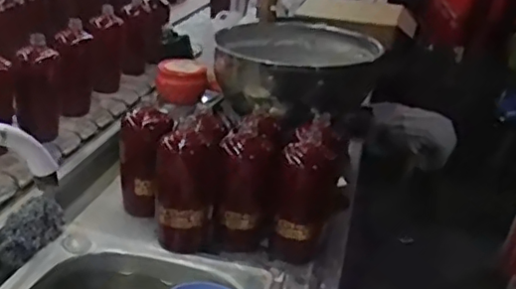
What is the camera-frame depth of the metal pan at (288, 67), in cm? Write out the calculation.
Opposite edges: (213, 67), (378, 67)
Physical size across the line of sight ≈ 33.1 cm
Size in the image = 378 - 213 = 165 px
Focal length ≈ 630 px
Depth = focal length * physical size / size in the image = 630 * 33.1 / 165 = 126.4 cm
